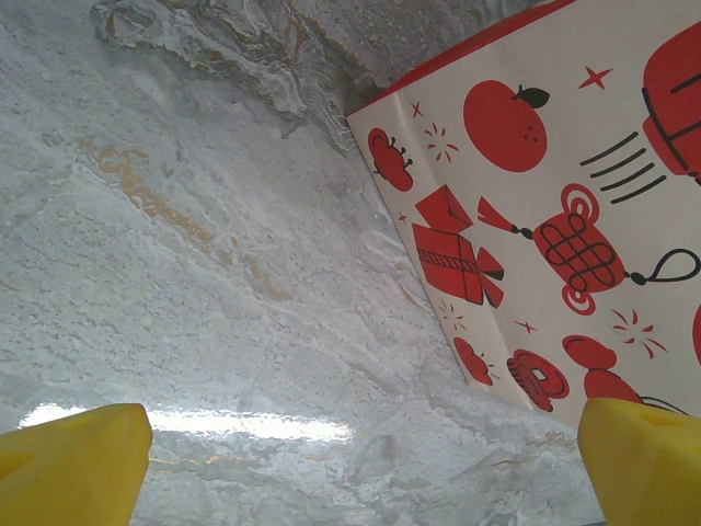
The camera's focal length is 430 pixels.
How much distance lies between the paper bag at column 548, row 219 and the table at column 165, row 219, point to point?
It's about 17.5 centimetres.
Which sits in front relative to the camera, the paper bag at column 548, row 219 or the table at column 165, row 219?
the paper bag
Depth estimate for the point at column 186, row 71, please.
Close to 20.9 centimetres.
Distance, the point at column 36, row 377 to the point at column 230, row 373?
The distance is about 8.6 centimetres.
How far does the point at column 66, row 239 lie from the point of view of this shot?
Roughly 19.0 centimetres from the viewpoint.
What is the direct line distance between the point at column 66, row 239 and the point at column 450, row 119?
They're about 18.0 centimetres apart.
